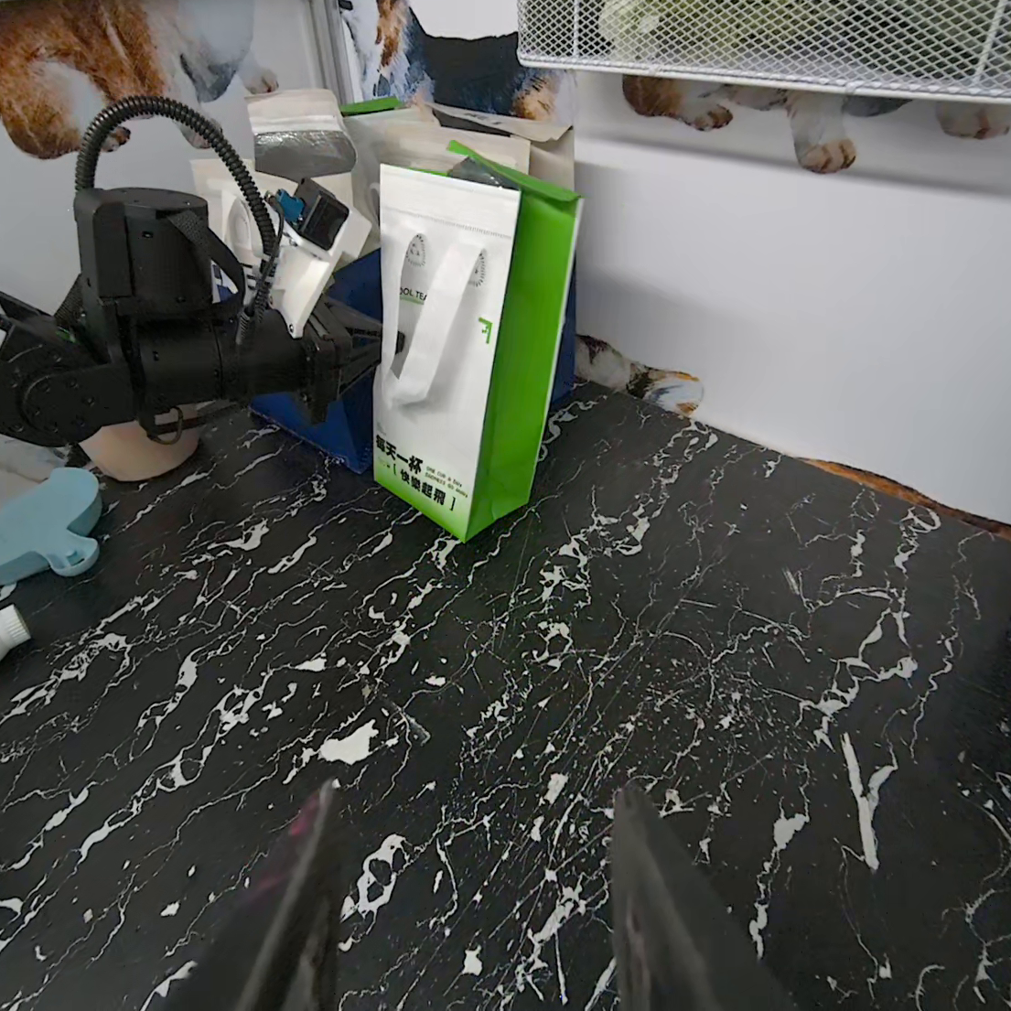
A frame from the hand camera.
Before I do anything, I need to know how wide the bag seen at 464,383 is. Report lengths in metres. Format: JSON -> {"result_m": 0.136}
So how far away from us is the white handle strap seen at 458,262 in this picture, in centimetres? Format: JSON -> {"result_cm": 42.5}
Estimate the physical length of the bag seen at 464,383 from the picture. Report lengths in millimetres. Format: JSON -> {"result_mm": 263}
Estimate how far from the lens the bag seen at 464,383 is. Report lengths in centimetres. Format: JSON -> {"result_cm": 46.8}
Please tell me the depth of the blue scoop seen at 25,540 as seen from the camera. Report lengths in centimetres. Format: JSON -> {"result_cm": 56.9}
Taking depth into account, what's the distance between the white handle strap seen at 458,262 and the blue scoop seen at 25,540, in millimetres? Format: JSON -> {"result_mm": 472}
